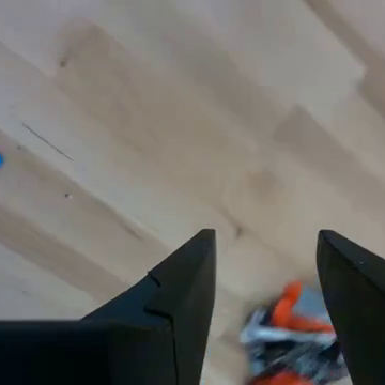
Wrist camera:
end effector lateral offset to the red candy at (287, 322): 2.2 cm to the right.
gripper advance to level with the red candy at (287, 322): 11.1 cm.
